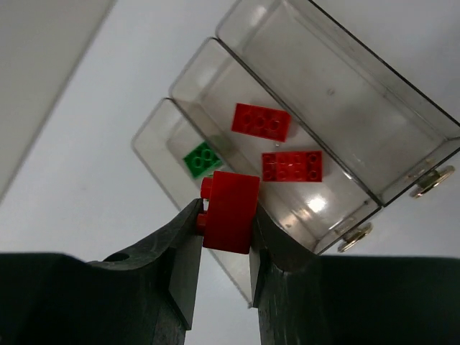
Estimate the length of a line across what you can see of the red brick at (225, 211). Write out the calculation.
Real size ~ 3.5 cm
Opposite edges: (220, 250), (232, 172)
Size in the image = sqrt((232 - 220)**2 + (250 - 172)**2) = 79 px
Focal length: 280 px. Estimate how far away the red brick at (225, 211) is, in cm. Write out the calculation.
Depth = focal length * real size / size in the image = 280 * 3.5 / 79 = 12.4 cm
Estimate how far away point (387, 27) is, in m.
0.269
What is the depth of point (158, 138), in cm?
38.3
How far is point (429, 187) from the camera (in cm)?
22.2
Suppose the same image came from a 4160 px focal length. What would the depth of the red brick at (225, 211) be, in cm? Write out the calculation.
Depth = focal length * real size / size in the image = 4160 * 3.5 / 79 = 184.3 cm
